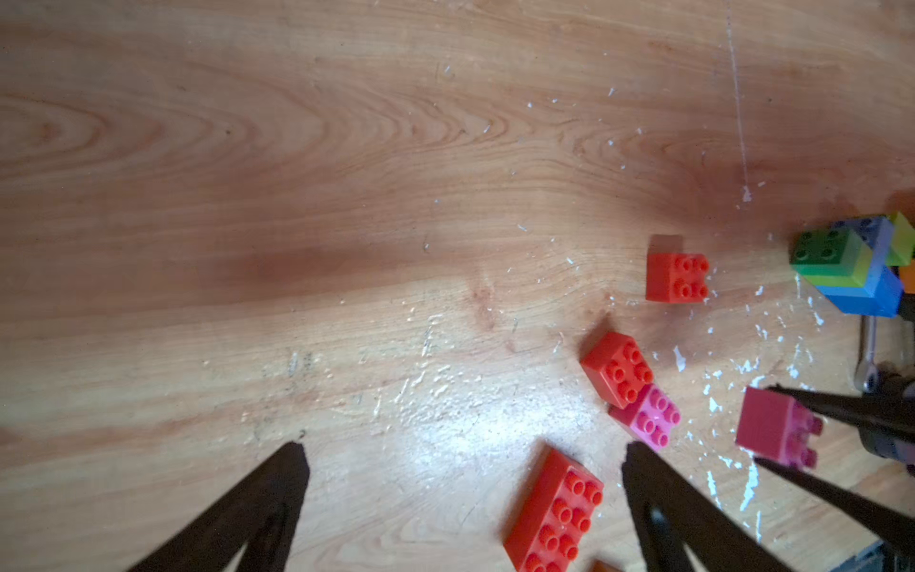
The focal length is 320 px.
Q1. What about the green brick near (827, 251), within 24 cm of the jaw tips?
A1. nope

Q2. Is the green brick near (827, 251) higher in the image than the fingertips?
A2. yep

